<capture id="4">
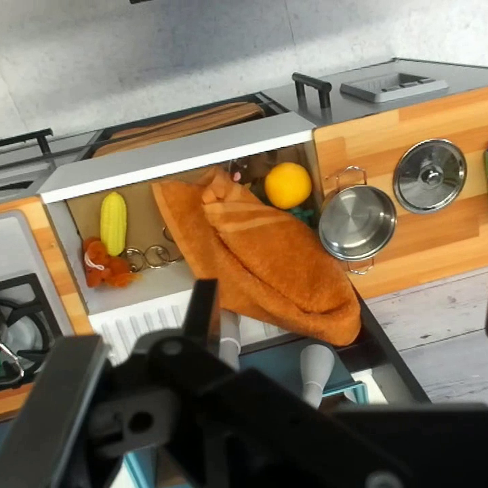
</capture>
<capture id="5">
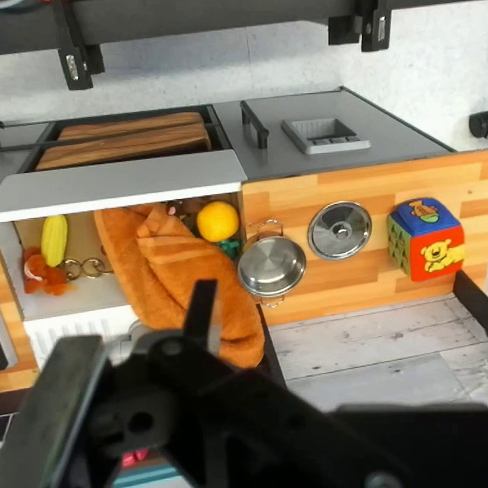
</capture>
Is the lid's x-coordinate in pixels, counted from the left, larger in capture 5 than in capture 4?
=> no
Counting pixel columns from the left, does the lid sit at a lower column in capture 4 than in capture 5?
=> no
